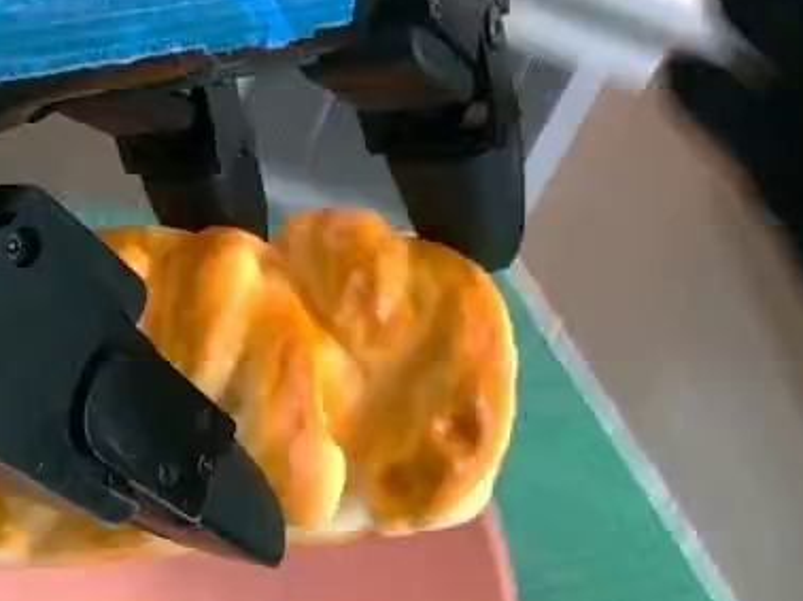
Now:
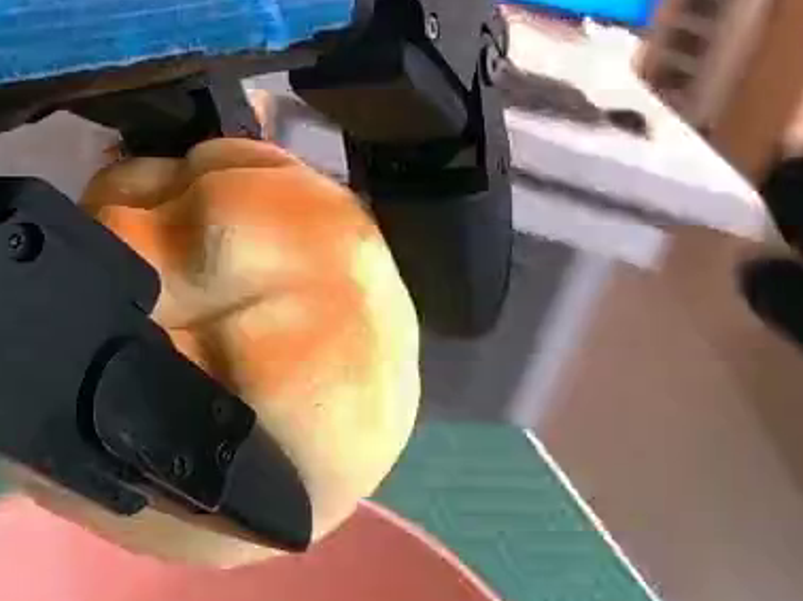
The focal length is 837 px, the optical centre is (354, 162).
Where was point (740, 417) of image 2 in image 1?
[717, 237]
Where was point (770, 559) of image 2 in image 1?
[725, 366]
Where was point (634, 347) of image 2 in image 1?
[622, 165]
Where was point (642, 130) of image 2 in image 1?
out of view
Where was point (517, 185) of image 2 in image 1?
out of view
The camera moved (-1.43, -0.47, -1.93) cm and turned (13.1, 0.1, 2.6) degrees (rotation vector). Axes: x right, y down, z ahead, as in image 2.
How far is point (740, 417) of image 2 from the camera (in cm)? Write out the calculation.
Match in image 1: (717, 237)
Lens distortion: small
With the camera's turn undone = (717, 237) rotated by (-13.1, -0.1, -2.6) degrees = (740, 420)
Parallax in y = 420 - 417 = 3 px, too small to triangulate
Depth: about 218.0 cm
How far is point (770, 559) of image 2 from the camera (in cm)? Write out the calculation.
Match in image 1: (725, 366)
Lens distortion: small
With the camera's turn undone = (725, 366) rotated by (-13.1, -0.1, -2.6) degrees = (769, 565)
Parallax in y = 565 - 559 = 6 px, too small to triangulate
Depth: about 168.3 cm
